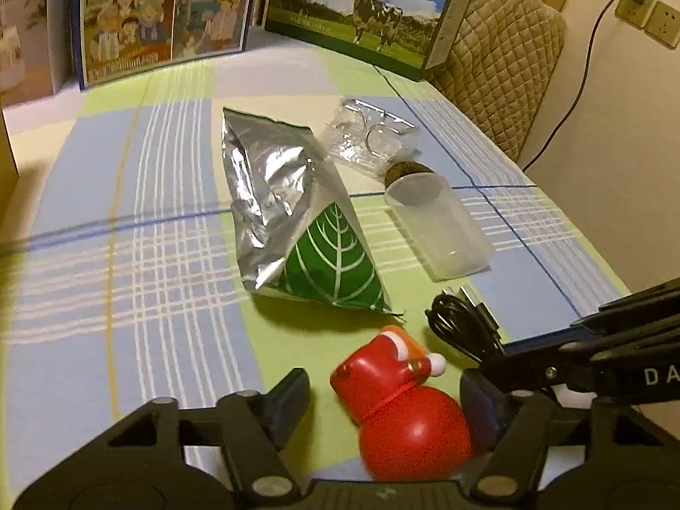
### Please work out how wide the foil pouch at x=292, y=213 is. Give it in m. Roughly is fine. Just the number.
0.07

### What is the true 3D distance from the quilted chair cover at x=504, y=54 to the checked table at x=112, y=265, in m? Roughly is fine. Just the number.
0.81

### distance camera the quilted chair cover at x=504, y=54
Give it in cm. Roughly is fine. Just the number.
69

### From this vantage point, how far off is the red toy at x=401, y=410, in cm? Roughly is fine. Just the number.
14

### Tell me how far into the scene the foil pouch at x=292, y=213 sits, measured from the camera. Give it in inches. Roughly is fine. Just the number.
8

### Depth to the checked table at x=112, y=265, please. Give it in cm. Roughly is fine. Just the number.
19

